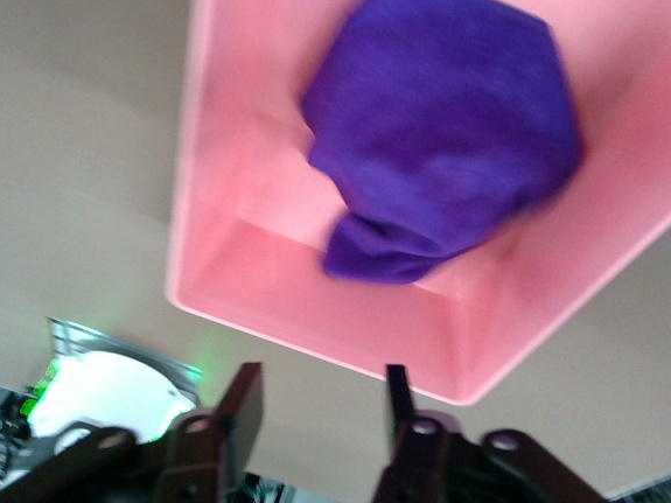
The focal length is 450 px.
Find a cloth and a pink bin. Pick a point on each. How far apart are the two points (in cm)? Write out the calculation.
Cloth: pixel (438, 109), depth ≈ 28.3 cm
Pink bin: pixel (635, 12), depth ≈ 25.0 cm
Gap in the image plane ≈ 11.4 cm
Depth gap = 28.3 − 25.0 = 3.3 cm
Straight-line distance = √(gap in the image plane² + depth gap²) = √(11.4² + 3.3²) = 11.9 cm
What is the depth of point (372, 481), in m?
0.704
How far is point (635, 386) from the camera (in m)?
0.454
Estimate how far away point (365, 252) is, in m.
0.378
